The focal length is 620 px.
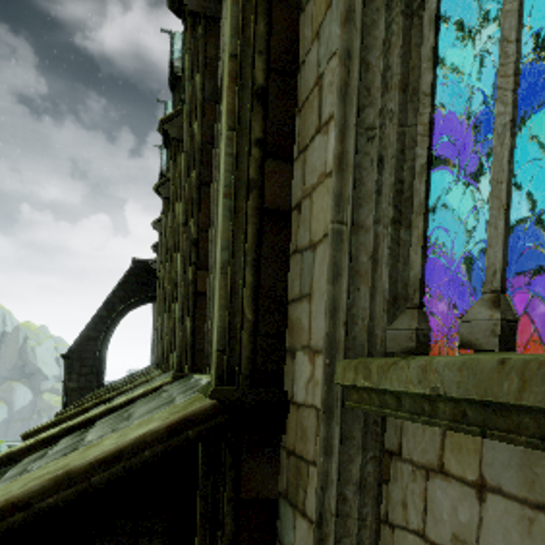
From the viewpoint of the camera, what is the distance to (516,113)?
8.88ft

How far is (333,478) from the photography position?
11.5 feet

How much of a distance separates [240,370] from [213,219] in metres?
6.16

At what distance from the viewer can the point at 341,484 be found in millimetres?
3498

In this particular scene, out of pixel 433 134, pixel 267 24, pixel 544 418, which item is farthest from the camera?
pixel 267 24

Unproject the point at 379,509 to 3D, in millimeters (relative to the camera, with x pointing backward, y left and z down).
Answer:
(-3373, -612, 1369)

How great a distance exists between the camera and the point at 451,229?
377 cm

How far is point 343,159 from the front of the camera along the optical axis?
12.5ft

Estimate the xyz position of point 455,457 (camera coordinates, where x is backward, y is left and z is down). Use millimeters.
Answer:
(-2594, -814, 819)

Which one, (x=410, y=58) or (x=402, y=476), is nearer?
(x=402, y=476)

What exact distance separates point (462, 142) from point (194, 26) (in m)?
8.37

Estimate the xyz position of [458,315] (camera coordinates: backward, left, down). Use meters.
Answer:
(-3.79, -1.17, 0.27)

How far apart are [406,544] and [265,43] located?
368cm

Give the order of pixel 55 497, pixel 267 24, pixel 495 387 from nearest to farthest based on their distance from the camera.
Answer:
pixel 495 387 < pixel 55 497 < pixel 267 24

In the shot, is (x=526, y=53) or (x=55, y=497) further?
(x=55, y=497)

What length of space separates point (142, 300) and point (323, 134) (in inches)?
1437

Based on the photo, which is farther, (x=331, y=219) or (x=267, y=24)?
(x=267, y=24)

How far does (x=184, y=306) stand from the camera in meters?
10.7

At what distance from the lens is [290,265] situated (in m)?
4.81

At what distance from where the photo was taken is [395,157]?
145 inches

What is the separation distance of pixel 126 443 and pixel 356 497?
161cm

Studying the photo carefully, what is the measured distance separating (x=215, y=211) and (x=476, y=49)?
22.7 feet

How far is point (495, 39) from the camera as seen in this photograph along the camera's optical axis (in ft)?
13.9
